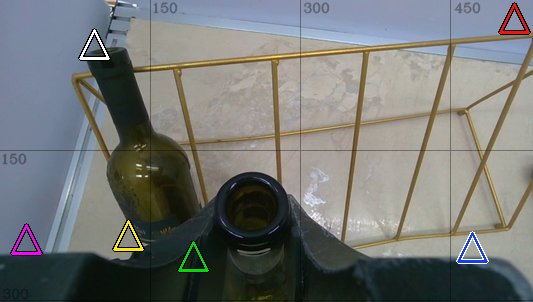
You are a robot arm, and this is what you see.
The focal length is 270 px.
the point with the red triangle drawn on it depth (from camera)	44.5 centimetres
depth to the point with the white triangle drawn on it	48.0 centimetres
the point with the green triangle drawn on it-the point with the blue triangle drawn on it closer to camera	The point with the green triangle drawn on it
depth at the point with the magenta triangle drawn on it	38.4 centimetres
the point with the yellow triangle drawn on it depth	39.1 centimetres
